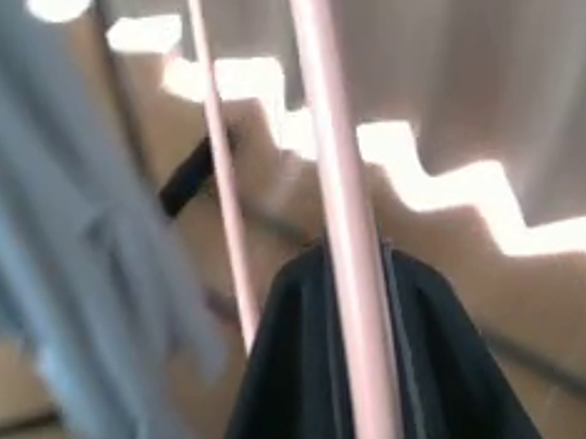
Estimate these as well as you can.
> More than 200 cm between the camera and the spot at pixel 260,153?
no
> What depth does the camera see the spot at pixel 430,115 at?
about 118.2 cm
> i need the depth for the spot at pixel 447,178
about 122.0 cm
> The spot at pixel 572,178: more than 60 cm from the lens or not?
yes
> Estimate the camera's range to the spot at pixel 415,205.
about 119.8 cm
